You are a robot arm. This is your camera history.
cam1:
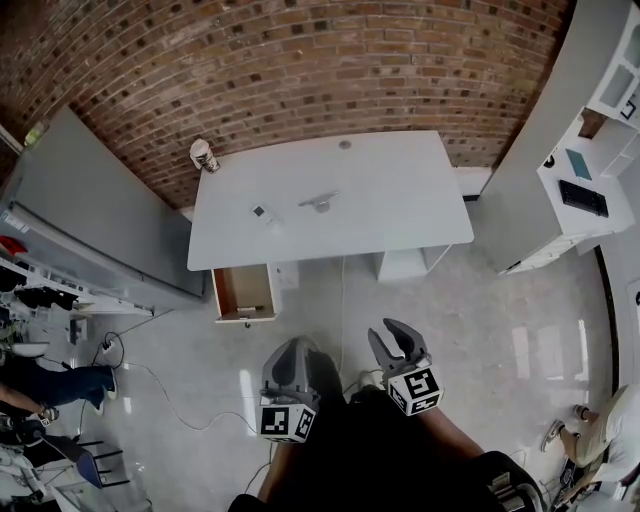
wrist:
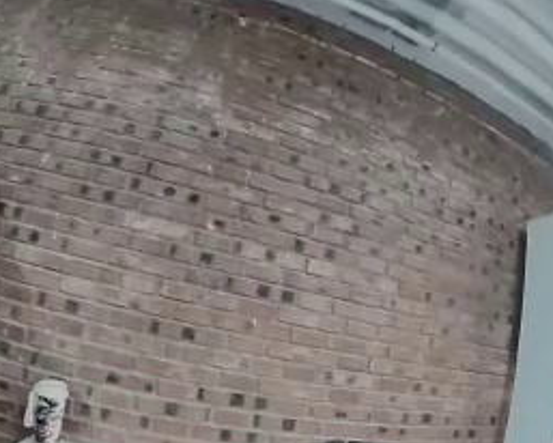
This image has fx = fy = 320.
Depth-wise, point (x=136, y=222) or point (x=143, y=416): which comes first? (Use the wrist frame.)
That's point (x=143, y=416).
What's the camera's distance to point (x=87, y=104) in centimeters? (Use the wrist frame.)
About 106.7 cm from the camera.
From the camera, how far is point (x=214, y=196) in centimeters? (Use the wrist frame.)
105.6 cm.
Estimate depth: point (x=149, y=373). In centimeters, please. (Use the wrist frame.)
The depth is 87.1 cm.
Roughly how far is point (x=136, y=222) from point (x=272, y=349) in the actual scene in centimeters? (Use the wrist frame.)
About 56.8 cm.
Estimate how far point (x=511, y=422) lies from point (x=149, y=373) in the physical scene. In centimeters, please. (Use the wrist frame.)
Estimated: 137.5 cm.
